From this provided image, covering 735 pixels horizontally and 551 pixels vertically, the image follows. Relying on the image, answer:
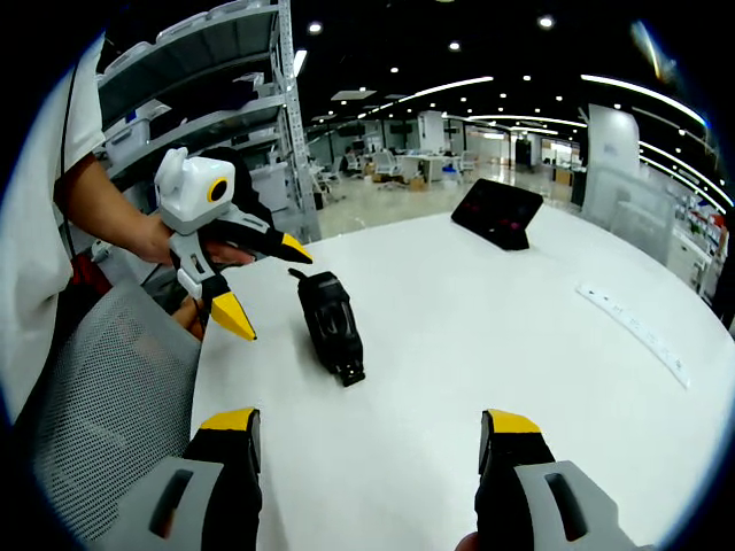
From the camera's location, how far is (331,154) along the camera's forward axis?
16.580 feet

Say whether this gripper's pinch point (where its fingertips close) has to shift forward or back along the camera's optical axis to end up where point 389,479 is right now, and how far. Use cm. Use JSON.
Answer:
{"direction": "forward", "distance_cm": 2.2}

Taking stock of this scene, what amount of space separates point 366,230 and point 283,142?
3.819 ft

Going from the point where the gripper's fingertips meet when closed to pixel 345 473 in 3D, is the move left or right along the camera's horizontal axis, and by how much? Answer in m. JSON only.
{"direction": "left", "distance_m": 0.025}

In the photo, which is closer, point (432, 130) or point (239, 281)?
point (239, 281)

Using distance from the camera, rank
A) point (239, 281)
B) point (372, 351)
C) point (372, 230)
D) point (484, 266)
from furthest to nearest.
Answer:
1. point (372, 230)
2. point (239, 281)
3. point (484, 266)
4. point (372, 351)

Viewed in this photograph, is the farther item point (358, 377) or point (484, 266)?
point (484, 266)

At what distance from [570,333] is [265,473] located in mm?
371

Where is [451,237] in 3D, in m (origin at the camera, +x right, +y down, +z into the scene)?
(0.176, -0.121, 0.501)

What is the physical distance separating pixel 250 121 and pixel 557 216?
132.6 centimetres

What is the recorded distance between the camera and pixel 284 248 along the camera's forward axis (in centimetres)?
26.8

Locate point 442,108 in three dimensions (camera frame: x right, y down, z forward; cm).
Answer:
(177.4, -455.3, 456.2)

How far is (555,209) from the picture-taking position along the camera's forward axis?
26.33 inches

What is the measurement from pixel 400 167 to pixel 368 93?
217.8 cm

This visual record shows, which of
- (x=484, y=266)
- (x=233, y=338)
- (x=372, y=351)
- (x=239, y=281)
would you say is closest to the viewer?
(x=372, y=351)

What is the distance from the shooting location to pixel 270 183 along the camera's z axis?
103.9 centimetres

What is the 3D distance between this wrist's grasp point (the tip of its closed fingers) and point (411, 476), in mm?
88

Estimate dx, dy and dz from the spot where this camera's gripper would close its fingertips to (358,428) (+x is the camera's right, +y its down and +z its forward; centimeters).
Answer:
(-1.5, 5.8, 6.4)

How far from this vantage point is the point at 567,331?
236mm

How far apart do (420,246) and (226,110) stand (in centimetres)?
85.0

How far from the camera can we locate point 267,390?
230mm

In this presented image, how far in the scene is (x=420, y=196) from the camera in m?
3.43

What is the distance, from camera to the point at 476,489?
127mm

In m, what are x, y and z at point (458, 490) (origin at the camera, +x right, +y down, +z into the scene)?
(0.067, 0.151, 0.130)

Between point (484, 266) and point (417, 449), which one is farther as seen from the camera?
point (484, 266)

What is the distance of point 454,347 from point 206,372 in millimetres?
311

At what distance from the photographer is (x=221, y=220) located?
0.739 ft
